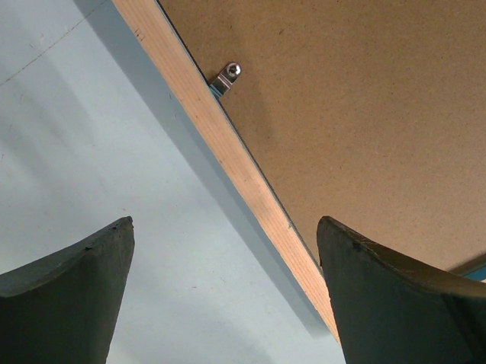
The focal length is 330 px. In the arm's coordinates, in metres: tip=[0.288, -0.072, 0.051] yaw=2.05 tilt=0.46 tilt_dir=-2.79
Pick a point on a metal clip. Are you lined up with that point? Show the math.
Metal clip: pixel (222, 83)
Where the gripper would land: (220, 185)
Error right in the picture ≈ 0.001 m
Error up in the picture ≈ 0.058 m
Picture right, in the arm's axes = (cos(yaw), sin(yaw)) = (cos(2.05), sin(2.05)) = (-0.461, 0.887)
Picture up, in the arm's axes = (-sin(yaw), cos(yaw)) = (-0.887, -0.461)
Move = error right * picture right + error up * picture up = 0.001 * (-0.461, 0.887) + 0.058 * (-0.887, -0.461) = (-0.052, -0.026) m
Goal = tip + move = (0.288, -0.072) + (-0.052, -0.026) = (0.236, -0.098) m
Length of the move = sqrt((-0.052)^2 + (-0.026)^2) = 0.058 m
Lined up (within 0.02 m)? 0.058 >= 0.02, so no
